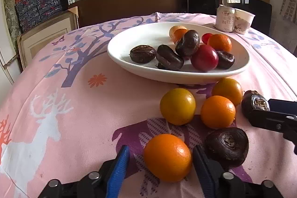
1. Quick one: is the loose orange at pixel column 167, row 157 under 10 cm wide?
yes
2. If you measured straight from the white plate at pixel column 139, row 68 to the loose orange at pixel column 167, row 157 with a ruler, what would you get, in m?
0.10 m
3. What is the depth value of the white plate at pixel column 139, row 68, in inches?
It's about 6 in away.
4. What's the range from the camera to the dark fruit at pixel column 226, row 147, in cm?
Around 11 cm.
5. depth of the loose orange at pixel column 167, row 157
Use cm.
I'd estimate 10 cm.
